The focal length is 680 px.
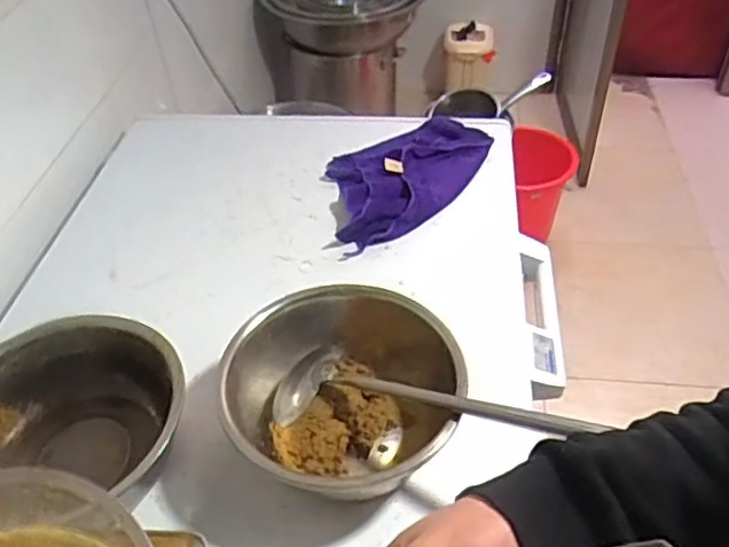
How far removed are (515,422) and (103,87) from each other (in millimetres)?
1268

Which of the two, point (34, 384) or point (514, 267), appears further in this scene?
point (514, 267)

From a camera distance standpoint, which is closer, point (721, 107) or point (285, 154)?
point (285, 154)

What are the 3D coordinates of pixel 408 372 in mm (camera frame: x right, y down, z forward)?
(63, 142, 990)

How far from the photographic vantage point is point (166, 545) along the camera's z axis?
680 millimetres

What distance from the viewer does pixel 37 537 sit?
447 millimetres

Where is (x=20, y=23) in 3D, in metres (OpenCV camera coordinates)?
(-0.748, -0.542, 1.466)

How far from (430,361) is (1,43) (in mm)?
1166

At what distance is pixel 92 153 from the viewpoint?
1.604 meters

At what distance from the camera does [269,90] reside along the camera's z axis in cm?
278.2

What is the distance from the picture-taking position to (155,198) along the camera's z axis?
4.200 feet

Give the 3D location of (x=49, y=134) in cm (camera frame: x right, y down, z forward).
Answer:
(-72.4, -31.9, 155.6)

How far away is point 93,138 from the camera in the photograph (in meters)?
1.591

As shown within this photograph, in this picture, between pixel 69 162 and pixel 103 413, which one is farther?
pixel 69 162

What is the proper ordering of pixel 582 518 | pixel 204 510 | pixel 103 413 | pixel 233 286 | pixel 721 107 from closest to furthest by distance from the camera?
pixel 582 518 < pixel 204 510 < pixel 103 413 < pixel 233 286 < pixel 721 107

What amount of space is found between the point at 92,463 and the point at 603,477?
2.340ft

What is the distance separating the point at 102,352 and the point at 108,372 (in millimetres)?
37

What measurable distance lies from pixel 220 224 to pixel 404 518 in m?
0.679

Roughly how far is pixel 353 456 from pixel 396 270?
0.374m

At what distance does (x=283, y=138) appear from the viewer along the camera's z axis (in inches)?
54.85

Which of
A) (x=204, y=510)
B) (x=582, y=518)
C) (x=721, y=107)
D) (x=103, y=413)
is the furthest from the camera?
(x=721, y=107)

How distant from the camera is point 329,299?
0.926 metres

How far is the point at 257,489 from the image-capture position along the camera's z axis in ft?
2.770
